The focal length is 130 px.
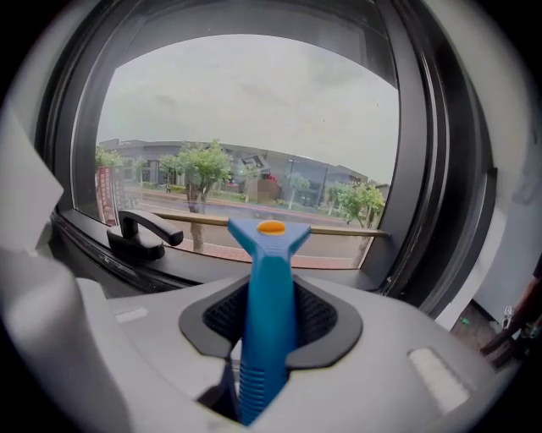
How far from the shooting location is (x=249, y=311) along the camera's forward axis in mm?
72

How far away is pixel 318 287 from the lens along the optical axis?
72mm

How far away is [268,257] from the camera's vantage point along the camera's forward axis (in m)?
0.088

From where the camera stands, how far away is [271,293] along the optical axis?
7.4cm

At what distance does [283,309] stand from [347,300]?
4.0 cm

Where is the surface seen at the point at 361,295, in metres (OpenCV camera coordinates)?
(0.052, 0.049, 0.059)

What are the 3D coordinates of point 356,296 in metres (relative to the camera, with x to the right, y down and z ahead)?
(0.049, 0.048, 0.059)

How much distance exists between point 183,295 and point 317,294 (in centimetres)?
7.6

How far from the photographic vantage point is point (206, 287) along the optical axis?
68 mm

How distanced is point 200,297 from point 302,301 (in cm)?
6.4

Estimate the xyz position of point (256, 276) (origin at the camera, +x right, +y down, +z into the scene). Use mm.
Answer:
(-12, 42, 80)

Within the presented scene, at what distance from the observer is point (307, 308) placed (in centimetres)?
7.0

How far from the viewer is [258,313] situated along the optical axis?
6.9 centimetres

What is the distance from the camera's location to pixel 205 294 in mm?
60

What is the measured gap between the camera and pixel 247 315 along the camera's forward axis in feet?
0.236

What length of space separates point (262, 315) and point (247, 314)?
0.011m

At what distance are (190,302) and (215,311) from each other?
1.5cm
